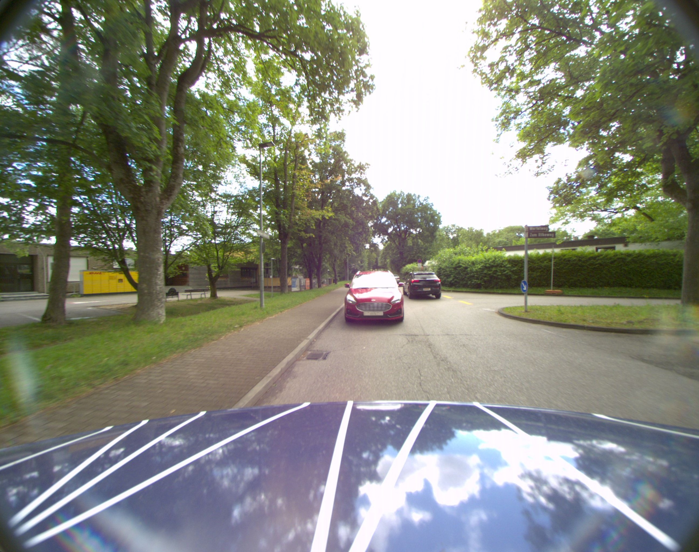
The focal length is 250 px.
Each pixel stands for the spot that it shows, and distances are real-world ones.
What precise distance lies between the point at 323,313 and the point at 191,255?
40.6ft

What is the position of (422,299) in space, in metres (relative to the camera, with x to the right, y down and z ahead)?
(4.31, 1.26, 14.71)

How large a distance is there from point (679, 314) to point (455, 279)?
13.5 m

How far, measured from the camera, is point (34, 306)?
15.5m

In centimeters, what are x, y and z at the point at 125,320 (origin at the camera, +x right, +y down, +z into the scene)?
(-1074, 197, 1169)

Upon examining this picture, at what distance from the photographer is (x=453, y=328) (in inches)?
282

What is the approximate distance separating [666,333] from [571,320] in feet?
5.56

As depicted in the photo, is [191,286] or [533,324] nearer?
[533,324]

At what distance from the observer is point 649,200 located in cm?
1547

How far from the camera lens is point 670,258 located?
13.5 meters

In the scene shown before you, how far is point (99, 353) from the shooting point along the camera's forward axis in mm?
4449

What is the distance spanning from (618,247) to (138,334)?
31318 mm

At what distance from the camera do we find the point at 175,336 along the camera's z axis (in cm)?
558

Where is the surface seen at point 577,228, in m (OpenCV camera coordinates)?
(18.07, -3.96, 19.60)

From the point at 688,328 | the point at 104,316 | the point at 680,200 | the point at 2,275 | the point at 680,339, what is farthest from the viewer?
the point at 2,275

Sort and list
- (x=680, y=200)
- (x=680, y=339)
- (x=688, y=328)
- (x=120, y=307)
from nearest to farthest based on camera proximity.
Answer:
(x=680, y=339)
(x=688, y=328)
(x=680, y=200)
(x=120, y=307)

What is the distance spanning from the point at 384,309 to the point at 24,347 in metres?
11.2

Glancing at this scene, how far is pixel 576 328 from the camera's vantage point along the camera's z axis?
6.48 meters

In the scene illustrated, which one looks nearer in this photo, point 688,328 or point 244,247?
point 688,328

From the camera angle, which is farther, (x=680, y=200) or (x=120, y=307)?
(x=120, y=307)

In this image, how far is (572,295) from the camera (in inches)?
588

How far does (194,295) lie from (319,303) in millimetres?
17554

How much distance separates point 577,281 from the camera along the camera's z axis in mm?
15468
